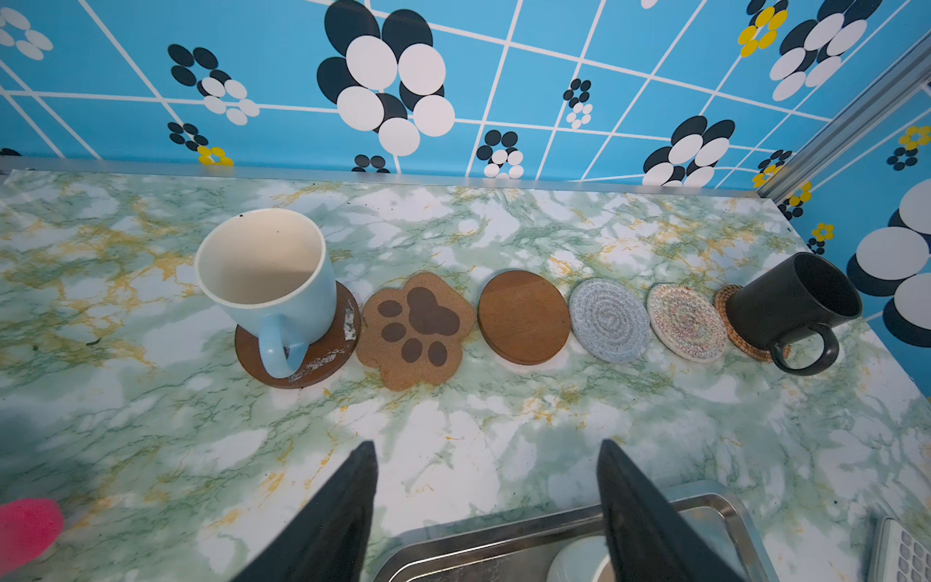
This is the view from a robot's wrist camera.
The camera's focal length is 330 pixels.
If a zoomed-in crop is centered on the black mug located at 791,302 and I want it on the dark brown disc instead, which way do I slide the crop, right or left?
Answer:
Left
Which way does the light blue mug located at 268,266 slide in the picture if it's pulled toward the black mug located at 791,302, right or left?
Answer:
Right
